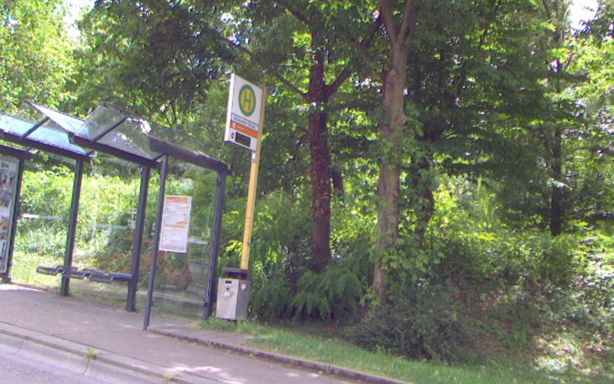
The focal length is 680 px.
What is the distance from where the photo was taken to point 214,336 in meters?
8.59

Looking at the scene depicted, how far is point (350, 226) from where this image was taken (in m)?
16.5

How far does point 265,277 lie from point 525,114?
18.2 ft

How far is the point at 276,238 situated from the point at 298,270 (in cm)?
82

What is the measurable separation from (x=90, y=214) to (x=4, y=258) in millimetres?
6991

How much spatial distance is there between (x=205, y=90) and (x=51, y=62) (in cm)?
1007

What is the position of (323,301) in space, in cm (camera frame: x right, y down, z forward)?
(27, 184, 1175)

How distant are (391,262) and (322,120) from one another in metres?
4.63

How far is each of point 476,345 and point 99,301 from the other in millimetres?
6728

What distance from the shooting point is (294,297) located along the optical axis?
1218 centimetres

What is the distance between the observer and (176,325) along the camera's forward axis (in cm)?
964

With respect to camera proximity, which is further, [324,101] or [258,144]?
[324,101]

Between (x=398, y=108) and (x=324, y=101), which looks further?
(x=324, y=101)

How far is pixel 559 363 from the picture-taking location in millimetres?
10400

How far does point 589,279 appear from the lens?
1256 cm

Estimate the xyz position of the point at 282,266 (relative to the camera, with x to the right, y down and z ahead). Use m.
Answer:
(-0.48, 1.37, 12.91)

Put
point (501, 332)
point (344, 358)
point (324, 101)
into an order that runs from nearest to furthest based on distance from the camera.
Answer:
point (344, 358) < point (501, 332) < point (324, 101)

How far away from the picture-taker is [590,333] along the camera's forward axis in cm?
1126

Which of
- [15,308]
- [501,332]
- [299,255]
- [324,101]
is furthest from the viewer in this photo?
[299,255]

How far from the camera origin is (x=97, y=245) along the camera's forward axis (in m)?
16.8

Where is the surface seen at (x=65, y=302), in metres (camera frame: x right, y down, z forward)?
(-3.85, 1.69, 10.53)

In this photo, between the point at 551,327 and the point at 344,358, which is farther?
the point at 551,327

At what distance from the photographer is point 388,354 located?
9.26 meters
